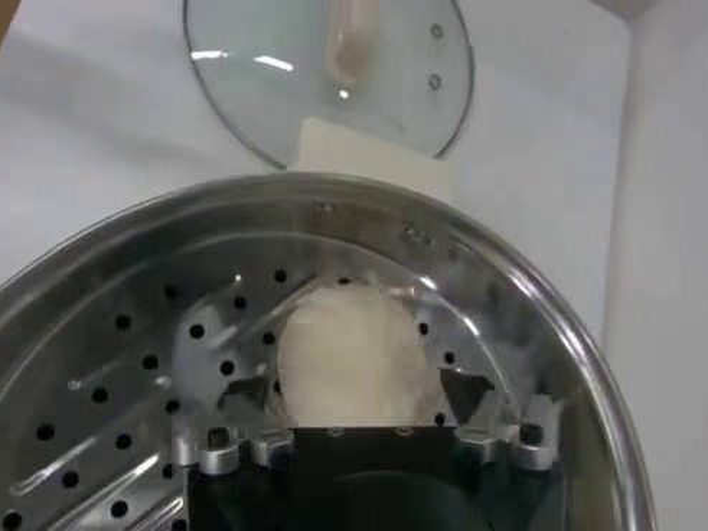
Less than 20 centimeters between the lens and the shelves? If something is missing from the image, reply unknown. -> unknown
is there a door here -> No.
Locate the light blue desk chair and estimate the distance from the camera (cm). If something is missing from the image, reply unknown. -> unknown
Check whether the camera can see a baozi. -> Yes.
